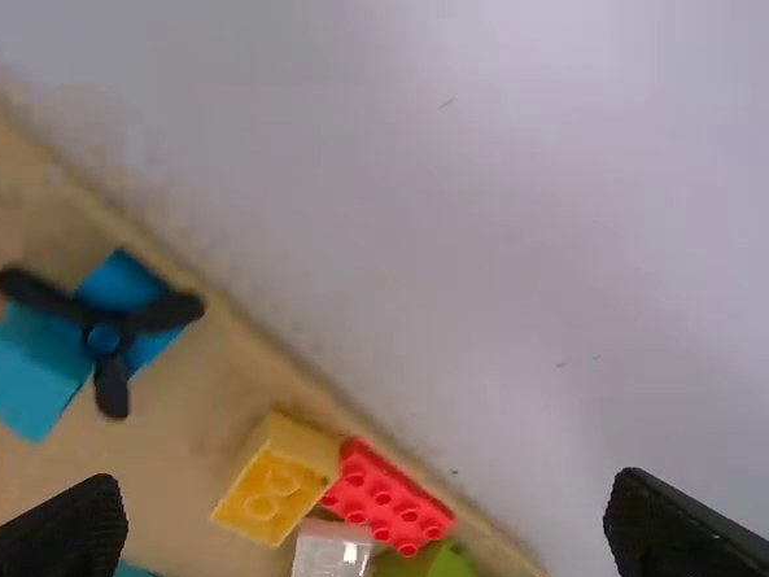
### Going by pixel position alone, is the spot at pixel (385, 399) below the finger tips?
No.

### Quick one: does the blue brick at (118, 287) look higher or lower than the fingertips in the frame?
Higher.

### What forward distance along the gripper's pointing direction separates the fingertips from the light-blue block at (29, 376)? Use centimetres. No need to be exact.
6

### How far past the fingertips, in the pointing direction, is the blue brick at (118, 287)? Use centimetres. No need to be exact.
7

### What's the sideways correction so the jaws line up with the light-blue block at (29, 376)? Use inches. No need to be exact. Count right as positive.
-4

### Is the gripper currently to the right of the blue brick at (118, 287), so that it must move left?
Yes.

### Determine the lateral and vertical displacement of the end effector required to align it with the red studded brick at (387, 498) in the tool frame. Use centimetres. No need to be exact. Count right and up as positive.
1, -9

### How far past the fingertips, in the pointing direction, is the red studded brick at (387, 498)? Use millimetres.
88

